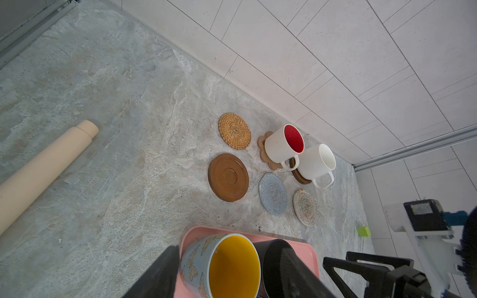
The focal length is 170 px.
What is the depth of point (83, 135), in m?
0.259
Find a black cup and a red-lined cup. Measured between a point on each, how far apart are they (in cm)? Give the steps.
Black cup: at (269, 248), depth: about 27.3 cm
Red-lined cup: at (284, 144), depth: about 44.3 cm
Difference across the image: about 19.0 cm
Depth difference = 44.3 - 27.3 = 17.0 cm
Total distance = sqrt(difference across the image^2 + depth difference^2) = sqrt(19.0^2 + 17.0^2) = 25.5 cm
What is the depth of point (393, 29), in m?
0.401
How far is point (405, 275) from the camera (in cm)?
18.5
